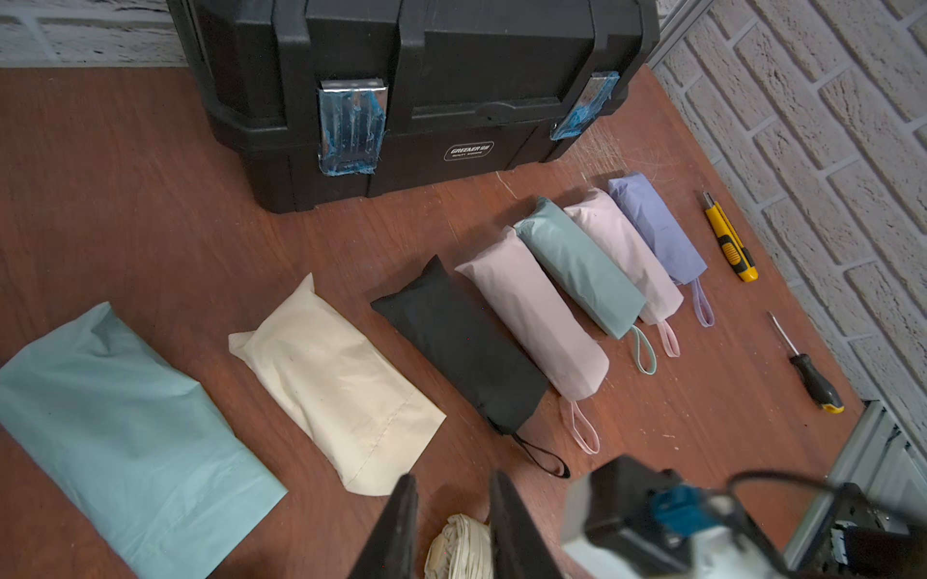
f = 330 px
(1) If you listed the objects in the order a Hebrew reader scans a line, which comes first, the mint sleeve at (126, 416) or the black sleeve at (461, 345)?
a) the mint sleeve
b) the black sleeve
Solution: b
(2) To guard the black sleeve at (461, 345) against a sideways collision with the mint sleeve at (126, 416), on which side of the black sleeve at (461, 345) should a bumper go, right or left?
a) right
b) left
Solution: b
